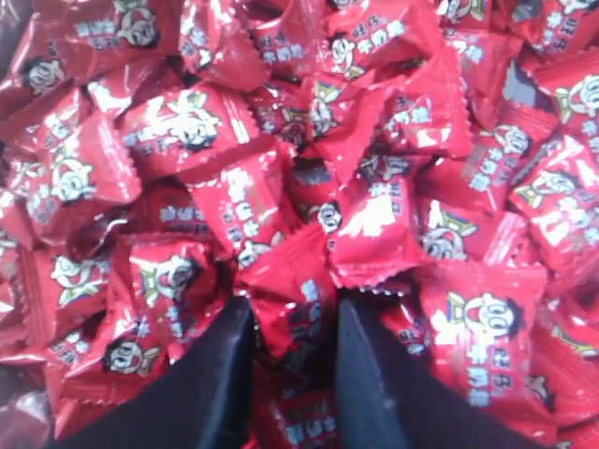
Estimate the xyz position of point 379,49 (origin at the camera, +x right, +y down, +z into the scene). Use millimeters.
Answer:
(24, -46, 137)

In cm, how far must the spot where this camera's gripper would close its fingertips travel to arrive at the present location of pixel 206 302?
2.5

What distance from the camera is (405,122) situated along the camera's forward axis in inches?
5.09

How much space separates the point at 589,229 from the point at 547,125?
3.9 centimetres

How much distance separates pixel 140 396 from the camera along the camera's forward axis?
0.237 ft

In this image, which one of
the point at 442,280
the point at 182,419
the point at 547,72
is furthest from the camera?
the point at 547,72

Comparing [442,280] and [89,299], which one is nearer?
[442,280]

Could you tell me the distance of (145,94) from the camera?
0.141 meters

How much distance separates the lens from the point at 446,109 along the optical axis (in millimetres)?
125

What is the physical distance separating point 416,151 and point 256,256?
5.3cm

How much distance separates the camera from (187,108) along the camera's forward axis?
127mm

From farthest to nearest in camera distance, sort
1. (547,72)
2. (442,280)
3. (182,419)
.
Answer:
(547,72) > (442,280) > (182,419)

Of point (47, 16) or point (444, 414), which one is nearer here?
point (444, 414)

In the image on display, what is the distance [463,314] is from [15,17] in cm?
16.1

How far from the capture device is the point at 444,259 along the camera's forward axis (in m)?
0.115

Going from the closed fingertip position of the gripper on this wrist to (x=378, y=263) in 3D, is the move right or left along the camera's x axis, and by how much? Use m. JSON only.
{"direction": "right", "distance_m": 0.020}

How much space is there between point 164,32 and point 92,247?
6.7 cm

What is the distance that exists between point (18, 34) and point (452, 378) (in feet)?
0.542

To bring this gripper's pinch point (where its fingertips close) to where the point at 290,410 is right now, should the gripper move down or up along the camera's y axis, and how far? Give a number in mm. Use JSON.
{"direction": "down", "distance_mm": 21}

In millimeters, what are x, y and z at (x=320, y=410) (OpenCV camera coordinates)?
(6, 53, 120)

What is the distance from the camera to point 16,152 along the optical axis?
0.148 metres

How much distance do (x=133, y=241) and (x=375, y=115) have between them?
76 mm

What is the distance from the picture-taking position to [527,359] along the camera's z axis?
101 mm

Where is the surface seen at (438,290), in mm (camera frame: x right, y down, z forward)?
(34, 20, 111)

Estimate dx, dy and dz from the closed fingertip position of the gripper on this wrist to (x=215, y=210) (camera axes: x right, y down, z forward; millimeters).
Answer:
(-21, -31, 2)

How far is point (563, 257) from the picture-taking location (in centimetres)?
11.1
